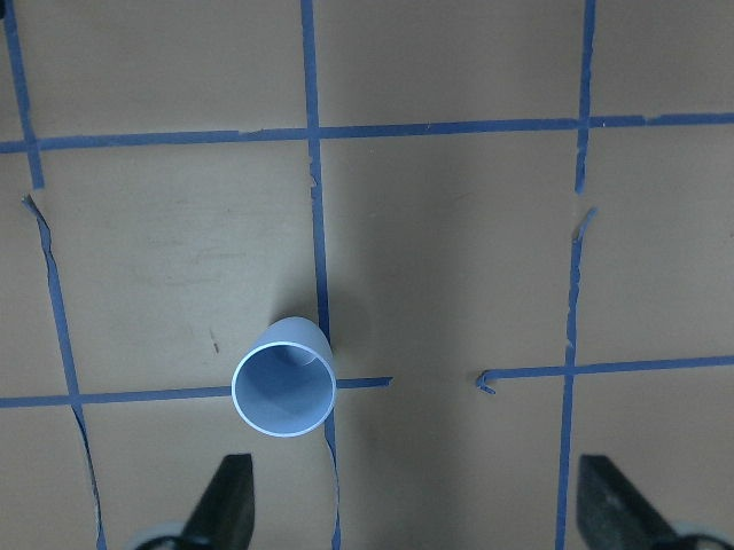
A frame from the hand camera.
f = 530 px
Quick one: depth of the surface at 587,67?
A: 2.05 m B: 0.97 m C: 0.46 m
C
In this picture, how far from the camera is the surface at 649,266?
A: 0.51 m B: 1.05 m C: 0.73 m
A
distance camera the surface at 398,115
A: 0.20 m B: 0.31 m C: 0.46 m D: 0.69 m
C
Distance of the surface at 649,266 relative to the surface at 398,115?
A: 0.28 m B: 0.61 m C: 0.41 m D: 0.19 m
A
